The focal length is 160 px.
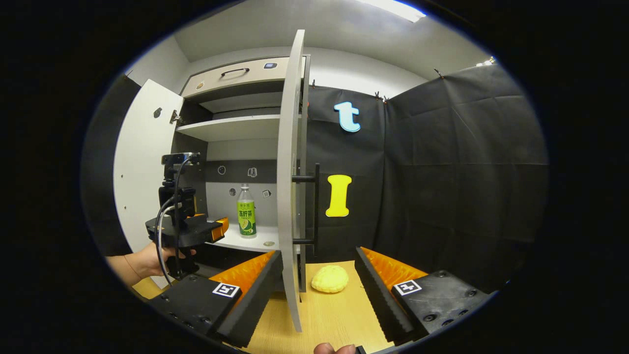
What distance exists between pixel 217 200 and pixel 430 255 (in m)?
1.18

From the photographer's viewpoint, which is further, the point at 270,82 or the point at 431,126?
the point at 431,126

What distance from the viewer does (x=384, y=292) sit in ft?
0.21

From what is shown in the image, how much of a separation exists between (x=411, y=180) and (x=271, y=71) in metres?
0.94

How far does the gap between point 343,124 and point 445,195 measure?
81.4 centimetres

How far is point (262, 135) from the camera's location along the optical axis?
60.7 centimetres

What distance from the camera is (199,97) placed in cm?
39.4

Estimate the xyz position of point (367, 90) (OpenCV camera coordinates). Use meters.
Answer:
(0.448, -0.890, 1.111)

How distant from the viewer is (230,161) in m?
0.68

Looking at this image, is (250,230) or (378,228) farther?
(378,228)

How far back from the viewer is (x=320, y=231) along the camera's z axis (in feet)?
3.25

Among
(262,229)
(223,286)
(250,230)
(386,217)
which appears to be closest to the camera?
(223,286)

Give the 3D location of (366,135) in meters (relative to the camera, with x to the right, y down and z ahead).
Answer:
(0.358, -0.365, 1.034)

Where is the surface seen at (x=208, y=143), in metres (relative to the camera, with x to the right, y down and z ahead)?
(-0.553, -0.216, 0.653)

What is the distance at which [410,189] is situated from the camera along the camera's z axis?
32.69 inches

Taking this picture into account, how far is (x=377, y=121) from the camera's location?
41.56 inches

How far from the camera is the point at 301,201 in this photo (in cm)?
38.3

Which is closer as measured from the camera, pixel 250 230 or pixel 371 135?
pixel 250 230

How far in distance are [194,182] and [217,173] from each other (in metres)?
0.14

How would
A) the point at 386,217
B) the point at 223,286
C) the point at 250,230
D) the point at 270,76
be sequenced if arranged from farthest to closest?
the point at 386,217, the point at 250,230, the point at 270,76, the point at 223,286

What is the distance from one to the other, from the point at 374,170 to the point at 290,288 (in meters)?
1.01

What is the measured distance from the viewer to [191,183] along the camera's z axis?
0.53 metres

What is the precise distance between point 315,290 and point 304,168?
1.957 ft
